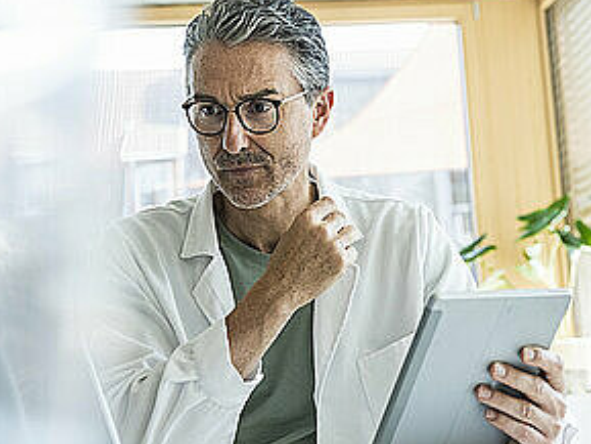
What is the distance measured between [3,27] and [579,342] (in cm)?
347

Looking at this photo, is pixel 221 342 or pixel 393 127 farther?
pixel 393 127

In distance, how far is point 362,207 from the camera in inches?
66.4

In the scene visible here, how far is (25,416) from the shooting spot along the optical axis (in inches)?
11.6

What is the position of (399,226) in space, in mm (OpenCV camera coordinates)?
(149, 6, 1636)

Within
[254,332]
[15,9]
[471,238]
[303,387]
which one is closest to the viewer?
[15,9]

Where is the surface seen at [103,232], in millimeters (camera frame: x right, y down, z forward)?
(-43, 2, 263)

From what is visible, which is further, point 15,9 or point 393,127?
point 393,127

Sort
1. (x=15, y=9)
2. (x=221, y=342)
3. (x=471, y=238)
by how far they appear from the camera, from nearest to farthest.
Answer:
(x=15, y=9) → (x=221, y=342) → (x=471, y=238)

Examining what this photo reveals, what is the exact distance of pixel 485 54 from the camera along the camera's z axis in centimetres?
436

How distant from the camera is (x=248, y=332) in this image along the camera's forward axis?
1278 mm

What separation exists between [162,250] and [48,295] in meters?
1.19

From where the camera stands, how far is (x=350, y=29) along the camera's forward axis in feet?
14.5

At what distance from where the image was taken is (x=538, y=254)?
4.08m

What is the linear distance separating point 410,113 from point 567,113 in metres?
0.61

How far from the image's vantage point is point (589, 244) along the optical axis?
11.7ft

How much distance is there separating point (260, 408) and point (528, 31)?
3134 mm

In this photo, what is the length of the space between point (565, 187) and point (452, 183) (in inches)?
16.9

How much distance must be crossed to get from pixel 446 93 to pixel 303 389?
3.05 metres

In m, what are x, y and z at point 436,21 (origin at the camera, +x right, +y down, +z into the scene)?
(0.54, -0.77, 4.41)

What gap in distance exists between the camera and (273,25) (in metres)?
1.62

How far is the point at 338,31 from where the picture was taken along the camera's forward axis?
14.5 feet

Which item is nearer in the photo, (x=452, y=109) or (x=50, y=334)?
(x=50, y=334)
